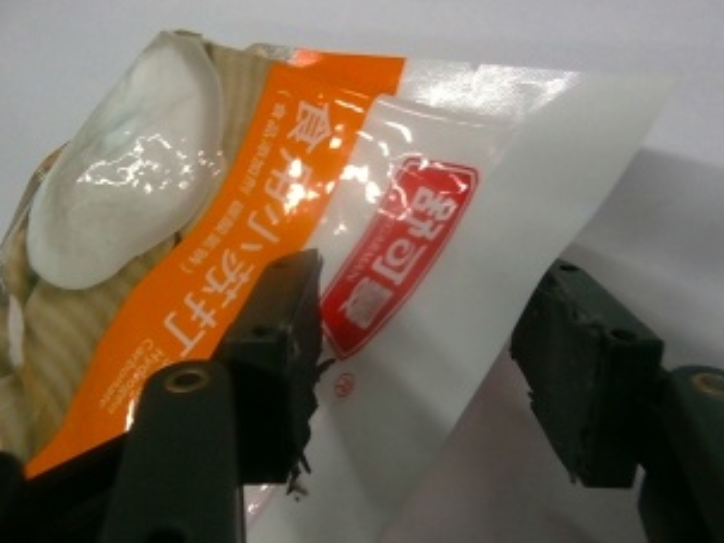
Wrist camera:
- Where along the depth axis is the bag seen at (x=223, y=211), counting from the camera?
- Roughly 14.9 centimetres.
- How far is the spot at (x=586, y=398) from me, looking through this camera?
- Roughly 7.4 centimetres.
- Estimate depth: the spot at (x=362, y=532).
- Roughly 11.6 centimetres.
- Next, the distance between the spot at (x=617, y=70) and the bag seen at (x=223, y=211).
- Roughly 12.1 centimetres.
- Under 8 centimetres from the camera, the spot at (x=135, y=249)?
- No.
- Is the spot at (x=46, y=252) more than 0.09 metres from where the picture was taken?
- Yes.
